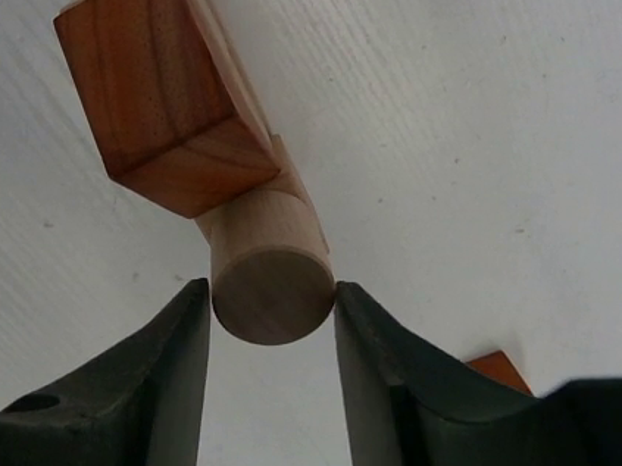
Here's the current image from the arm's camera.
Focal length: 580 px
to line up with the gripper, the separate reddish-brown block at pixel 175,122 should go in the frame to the right.
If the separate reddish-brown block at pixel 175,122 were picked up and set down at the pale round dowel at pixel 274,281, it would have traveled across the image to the right.
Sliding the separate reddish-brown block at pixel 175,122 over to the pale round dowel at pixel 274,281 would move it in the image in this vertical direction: down.
